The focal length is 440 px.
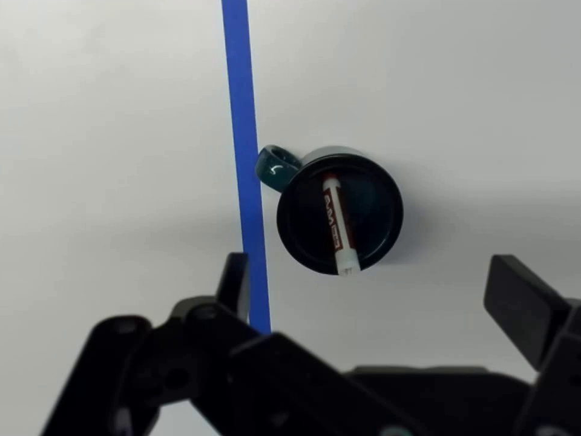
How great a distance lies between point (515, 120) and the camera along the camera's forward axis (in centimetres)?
42.3

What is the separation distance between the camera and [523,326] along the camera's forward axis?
0.136m

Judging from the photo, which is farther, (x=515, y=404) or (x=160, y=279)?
(x=160, y=279)

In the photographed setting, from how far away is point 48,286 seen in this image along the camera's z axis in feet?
1.616

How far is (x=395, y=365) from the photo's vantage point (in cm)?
51.6

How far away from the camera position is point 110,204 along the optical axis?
0.462m

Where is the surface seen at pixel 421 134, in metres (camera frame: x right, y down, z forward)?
(0.126, -0.081, 0.430)

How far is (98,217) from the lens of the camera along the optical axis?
0.466m

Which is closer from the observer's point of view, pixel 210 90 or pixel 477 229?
pixel 210 90

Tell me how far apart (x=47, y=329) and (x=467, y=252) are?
475 mm

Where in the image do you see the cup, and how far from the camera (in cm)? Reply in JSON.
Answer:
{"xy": [376, 200], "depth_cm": 39.4}

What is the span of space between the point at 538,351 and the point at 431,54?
0.341m

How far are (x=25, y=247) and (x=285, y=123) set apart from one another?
31.4 centimetres

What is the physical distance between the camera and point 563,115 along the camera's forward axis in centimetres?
41.9

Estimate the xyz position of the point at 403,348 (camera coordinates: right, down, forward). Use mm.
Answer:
(125, 145, 495)

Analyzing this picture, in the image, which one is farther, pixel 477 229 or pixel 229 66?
pixel 477 229

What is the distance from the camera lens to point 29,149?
0.449 m

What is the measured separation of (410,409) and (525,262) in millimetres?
435
